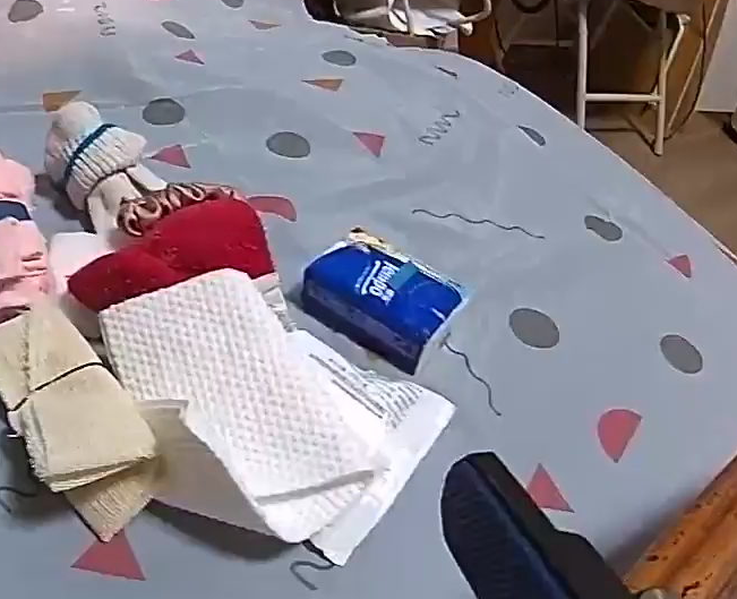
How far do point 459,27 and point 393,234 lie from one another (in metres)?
0.818

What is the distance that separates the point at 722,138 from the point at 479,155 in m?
1.966

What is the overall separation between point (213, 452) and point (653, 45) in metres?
1.945

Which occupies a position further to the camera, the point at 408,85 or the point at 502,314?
the point at 408,85

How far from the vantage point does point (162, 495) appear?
243mm

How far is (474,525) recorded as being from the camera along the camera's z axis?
105 mm

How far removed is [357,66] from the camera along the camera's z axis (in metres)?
0.599

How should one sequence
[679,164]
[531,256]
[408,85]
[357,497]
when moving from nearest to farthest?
[357,497]
[531,256]
[408,85]
[679,164]

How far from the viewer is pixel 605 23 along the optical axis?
1.862 metres

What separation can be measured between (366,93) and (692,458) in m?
0.379

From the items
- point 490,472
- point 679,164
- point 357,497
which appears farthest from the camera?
point 679,164

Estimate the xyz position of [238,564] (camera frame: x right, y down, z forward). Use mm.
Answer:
(-44, 101, 248)

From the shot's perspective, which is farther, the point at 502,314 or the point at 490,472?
the point at 502,314

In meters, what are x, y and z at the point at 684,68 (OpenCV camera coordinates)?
(0.962, -0.620, 1.804)

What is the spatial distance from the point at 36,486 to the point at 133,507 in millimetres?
45

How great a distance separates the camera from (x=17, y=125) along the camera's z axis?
1.406 ft

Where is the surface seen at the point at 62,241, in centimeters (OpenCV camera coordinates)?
(-15.2, -2.9, 32.3)

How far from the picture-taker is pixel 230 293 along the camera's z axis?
283 millimetres

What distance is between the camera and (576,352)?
14.98 inches

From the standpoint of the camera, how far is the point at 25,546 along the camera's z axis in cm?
22.8

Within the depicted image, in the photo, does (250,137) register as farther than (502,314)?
Yes

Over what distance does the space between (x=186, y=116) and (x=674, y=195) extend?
1550 millimetres

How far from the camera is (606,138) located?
6.023 ft
